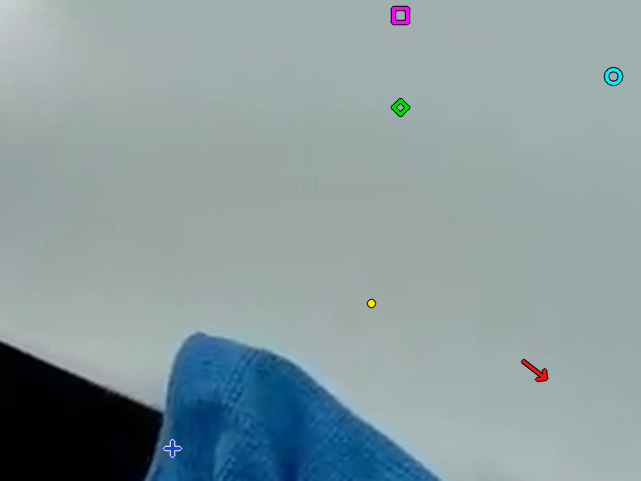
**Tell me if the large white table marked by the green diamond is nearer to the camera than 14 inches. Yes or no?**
yes

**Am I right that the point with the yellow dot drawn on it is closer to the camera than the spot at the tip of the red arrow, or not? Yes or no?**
no

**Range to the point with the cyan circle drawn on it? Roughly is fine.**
8 inches

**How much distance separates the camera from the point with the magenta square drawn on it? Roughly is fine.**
10 inches

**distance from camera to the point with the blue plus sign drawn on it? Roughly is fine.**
4 inches

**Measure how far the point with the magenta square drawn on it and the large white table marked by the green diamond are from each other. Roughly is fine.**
3 inches

